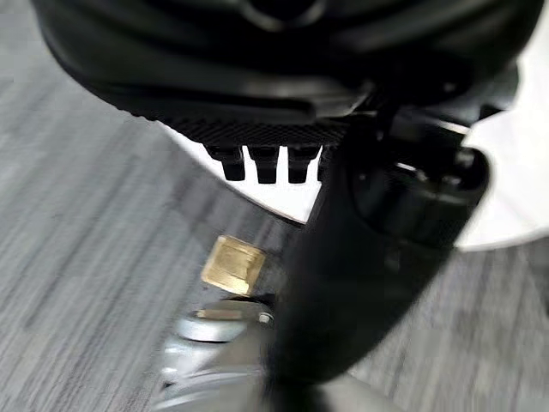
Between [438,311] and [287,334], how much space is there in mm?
726

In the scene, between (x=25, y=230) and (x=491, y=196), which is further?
(x=25, y=230)

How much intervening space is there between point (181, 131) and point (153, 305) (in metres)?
0.653

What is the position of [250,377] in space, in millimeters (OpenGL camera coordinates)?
(-26, -118, -193)

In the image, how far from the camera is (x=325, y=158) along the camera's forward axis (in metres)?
0.120

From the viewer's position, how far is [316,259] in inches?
2.64

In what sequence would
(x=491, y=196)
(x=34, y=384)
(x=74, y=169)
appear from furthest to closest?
(x=74, y=169) > (x=34, y=384) > (x=491, y=196)

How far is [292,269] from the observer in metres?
0.078

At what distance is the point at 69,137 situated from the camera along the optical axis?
70.6cm

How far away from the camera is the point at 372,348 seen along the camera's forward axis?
75 millimetres

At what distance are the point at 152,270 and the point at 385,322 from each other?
0.675 m

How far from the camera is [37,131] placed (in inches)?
27.79

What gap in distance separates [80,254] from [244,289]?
1.318 ft

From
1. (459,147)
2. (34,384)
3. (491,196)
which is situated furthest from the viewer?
(34,384)

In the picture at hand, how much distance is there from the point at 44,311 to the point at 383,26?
831 millimetres

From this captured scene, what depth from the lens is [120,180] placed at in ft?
2.246

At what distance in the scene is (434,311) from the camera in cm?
66.5

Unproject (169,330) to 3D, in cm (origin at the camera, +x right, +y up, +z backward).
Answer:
(-26.9, -26.2, -60.7)

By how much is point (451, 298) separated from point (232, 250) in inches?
22.67

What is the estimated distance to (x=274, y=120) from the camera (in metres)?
0.059

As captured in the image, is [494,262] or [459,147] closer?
[459,147]

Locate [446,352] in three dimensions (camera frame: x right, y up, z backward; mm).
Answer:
(395, -334, -644)

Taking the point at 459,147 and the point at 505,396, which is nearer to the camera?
the point at 459,147
